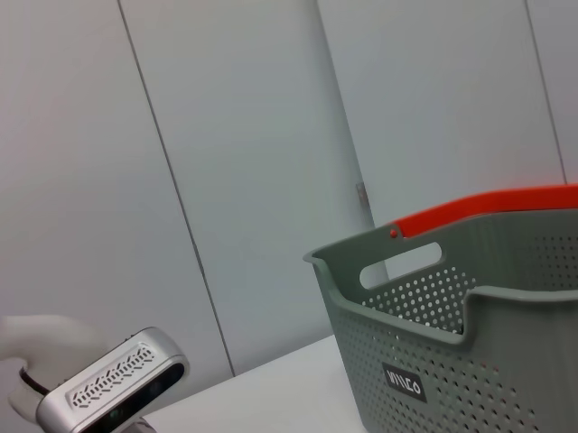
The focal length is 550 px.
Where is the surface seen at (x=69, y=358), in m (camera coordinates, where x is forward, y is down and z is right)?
(0.466, 0.119, -0.190)

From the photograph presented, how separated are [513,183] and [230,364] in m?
0.51

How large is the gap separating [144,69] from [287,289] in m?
0.41

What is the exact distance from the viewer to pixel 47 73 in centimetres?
77.3

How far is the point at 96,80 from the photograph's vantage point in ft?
2.61

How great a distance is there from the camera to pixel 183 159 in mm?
842

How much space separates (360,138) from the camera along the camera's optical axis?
2.931 ft

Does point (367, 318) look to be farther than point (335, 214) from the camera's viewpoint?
No

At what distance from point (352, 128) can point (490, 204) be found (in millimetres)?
325

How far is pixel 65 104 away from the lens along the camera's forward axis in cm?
78.3

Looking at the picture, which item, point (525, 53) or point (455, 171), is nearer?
point (525, 53)

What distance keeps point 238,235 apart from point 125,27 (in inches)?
13.86

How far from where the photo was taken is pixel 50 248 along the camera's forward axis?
783mm

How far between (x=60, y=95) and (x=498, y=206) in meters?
0.61

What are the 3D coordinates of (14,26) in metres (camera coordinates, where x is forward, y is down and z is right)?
(0.756, -0.263, -0.383)

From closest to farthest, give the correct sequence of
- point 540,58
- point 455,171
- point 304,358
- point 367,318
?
point 367,318
point 540,58
point 455,171
point 304,358

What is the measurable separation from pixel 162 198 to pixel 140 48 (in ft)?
0.74

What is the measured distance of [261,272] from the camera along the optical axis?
89.0 cm

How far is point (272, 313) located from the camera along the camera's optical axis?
0.90 m

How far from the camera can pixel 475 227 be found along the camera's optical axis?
64.7cm

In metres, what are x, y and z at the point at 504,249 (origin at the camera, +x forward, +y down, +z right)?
(0.638, 0.037, 0.243)

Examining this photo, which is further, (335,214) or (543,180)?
(335,214)

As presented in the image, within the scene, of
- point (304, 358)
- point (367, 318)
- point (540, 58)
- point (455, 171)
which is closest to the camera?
point (367, 318)
